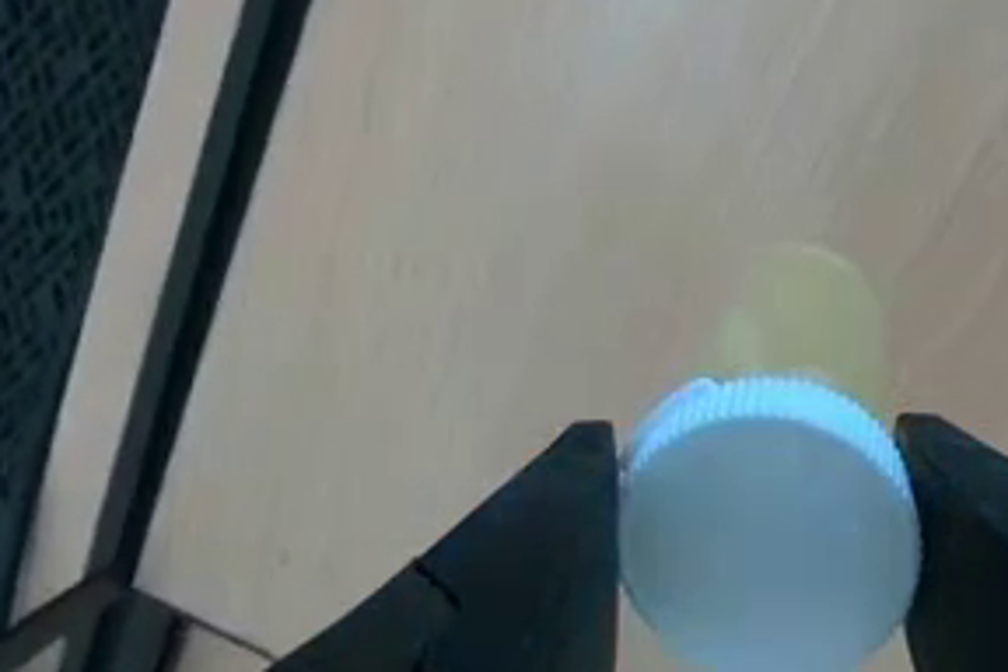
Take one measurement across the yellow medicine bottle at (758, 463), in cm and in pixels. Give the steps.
Physical size ≈ 2.3 cm
Edge pixels: (624, 463), (904, 463)
Size in pixels = 904 − 624 = 280 px
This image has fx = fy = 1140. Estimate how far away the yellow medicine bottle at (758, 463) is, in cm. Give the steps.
Distance from the camera = focal length × physical size ÷ size in pixels = 1140 × 2.3 ÷ 280 = 9.4 cm
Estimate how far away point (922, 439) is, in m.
0.100
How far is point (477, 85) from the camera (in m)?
0.184
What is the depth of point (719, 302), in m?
0.184
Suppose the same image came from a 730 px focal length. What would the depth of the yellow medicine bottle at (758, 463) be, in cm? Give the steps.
Distance from the camera = focal length × physical size ÷ size in pixels = 730 × 2.3 ÷ 280 = 6.0 cm
